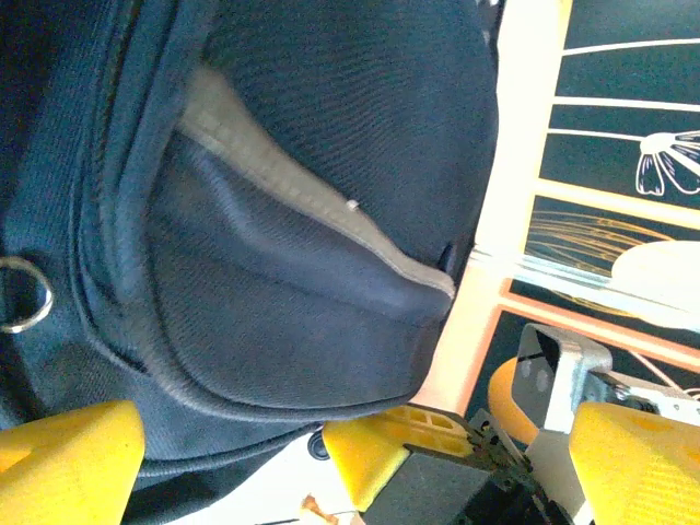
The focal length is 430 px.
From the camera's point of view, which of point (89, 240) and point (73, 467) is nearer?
point (73, 467)

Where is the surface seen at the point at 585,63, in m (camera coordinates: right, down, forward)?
(0.283, -0.239, 0.510)

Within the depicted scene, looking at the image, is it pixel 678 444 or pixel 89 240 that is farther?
pixel 89 240

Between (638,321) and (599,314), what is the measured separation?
6.8 cm

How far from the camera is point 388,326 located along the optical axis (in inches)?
7.24

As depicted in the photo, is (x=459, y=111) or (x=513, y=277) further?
(x=513, y=277)

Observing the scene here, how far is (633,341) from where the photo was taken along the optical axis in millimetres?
832

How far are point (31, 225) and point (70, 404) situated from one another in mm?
48

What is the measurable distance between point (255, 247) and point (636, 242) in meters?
0.808

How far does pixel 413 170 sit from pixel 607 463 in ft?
0.390

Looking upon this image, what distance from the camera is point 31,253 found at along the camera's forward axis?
9.8cm

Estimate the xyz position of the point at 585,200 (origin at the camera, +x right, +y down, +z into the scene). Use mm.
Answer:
(390, -106, 705)

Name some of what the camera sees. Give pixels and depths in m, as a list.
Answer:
- backpack pocket (275, 275): 0.125 m

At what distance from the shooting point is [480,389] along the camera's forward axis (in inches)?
33.70

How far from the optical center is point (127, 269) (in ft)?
0.303

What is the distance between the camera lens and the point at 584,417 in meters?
0.090

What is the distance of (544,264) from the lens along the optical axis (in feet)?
2.994

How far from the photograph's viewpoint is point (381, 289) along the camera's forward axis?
0.542 ft
